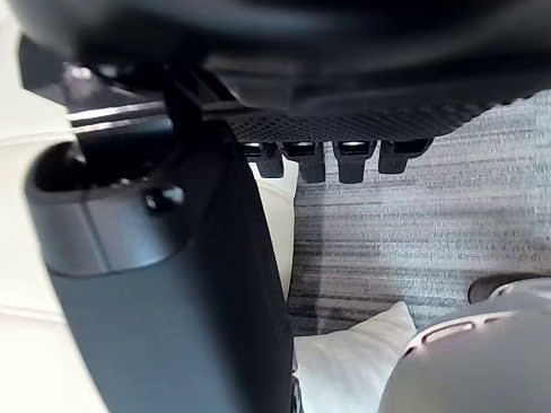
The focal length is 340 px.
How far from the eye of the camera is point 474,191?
1.768 feet

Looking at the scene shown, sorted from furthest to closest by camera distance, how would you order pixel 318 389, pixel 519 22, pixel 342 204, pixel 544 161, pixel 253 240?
pixel 342 204
pixel 544 161
pixel 318 389
pixel 253 240
pixel 519 22

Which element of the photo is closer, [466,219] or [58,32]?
[58,32]

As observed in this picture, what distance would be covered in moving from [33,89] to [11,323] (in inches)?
17.47

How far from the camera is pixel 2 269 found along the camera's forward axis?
1.377ft

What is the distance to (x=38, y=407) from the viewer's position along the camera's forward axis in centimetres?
34.8

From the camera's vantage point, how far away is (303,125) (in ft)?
0.234

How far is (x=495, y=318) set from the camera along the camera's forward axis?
13.0 cm

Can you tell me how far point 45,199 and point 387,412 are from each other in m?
0.105

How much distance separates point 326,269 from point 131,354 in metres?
0.617

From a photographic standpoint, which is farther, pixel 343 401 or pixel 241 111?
pixel 343 401

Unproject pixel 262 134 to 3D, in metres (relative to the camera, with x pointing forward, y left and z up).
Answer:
(0.076, 0.003, 0.016)

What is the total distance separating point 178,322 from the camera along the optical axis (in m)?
0.048

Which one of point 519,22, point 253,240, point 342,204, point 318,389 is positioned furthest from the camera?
point 342,204

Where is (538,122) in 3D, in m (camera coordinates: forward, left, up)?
(0.506, -0.416, 0.135)

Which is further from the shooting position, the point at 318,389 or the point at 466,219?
the point at 466,219

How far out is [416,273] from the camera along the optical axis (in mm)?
565

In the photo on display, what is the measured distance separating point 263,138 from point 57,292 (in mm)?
48

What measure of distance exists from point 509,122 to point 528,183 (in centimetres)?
10.6

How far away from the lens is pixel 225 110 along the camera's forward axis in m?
0.063

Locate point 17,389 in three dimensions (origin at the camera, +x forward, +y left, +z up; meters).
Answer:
(0.368, 0.267, -0.191)

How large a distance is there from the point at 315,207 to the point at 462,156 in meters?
0.282

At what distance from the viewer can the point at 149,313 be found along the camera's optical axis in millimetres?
47
